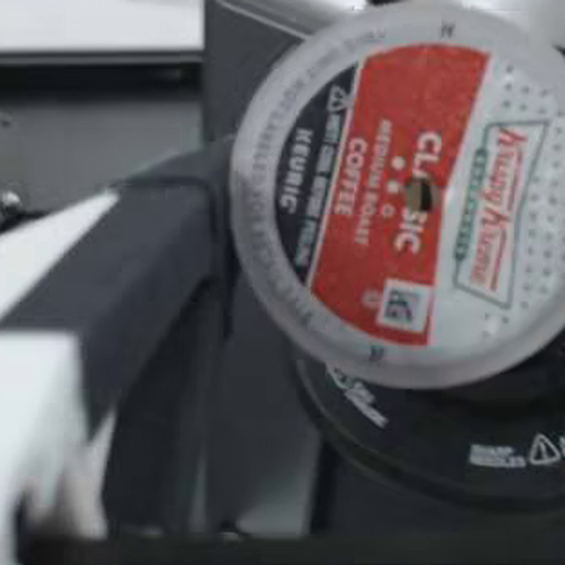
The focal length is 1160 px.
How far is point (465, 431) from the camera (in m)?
0.267
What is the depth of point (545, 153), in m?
0.112
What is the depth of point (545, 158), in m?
0.112
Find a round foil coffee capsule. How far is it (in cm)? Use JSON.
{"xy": [426, 164], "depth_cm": 11.3}
